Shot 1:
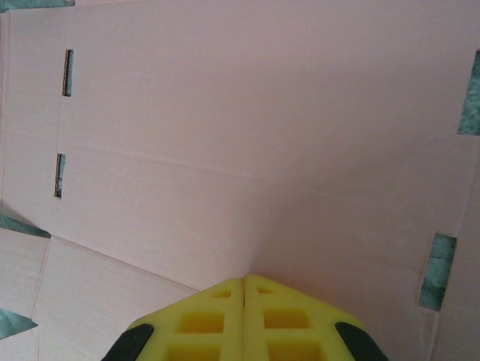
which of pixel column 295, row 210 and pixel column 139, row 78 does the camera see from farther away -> pixel column 139, row 78
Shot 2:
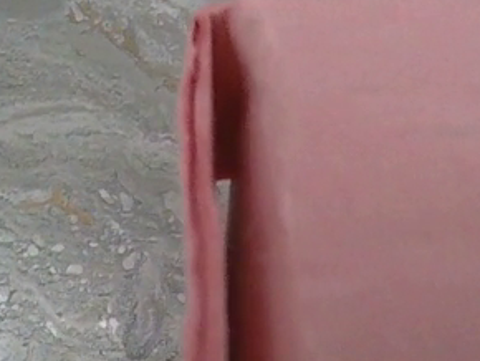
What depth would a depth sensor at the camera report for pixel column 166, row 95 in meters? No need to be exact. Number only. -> 0.19
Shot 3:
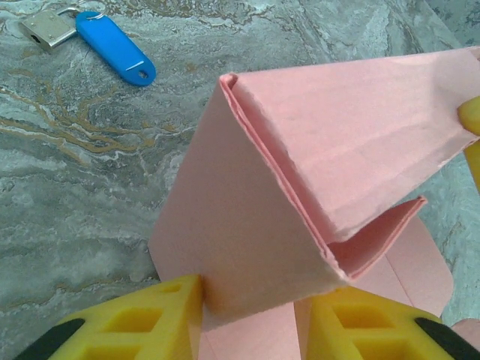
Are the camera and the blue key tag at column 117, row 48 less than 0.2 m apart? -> Yes.
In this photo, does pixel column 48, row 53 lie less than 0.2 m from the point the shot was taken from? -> Yes.
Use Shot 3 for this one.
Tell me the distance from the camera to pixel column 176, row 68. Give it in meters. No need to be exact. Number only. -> 0.18
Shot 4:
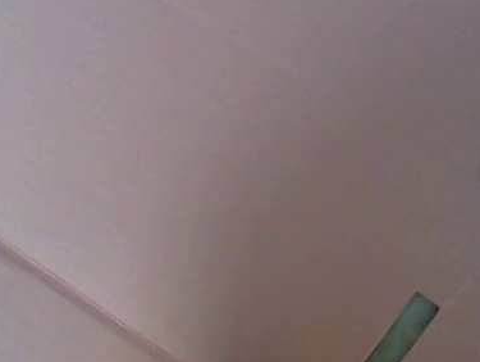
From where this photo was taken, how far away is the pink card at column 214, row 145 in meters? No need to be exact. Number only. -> 0.09
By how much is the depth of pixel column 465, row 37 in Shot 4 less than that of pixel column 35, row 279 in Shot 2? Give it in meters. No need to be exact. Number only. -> 0.10
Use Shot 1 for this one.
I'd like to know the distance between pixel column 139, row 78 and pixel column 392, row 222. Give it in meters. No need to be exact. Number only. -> 0.10
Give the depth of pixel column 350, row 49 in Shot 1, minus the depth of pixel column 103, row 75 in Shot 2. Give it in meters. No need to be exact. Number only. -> -0.11
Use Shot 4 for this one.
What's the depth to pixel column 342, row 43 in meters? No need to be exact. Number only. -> 0.08
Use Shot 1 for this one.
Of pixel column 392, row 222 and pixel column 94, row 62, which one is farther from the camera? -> pixel column 94, row 62
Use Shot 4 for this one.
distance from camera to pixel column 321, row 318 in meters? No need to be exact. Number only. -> 0.09
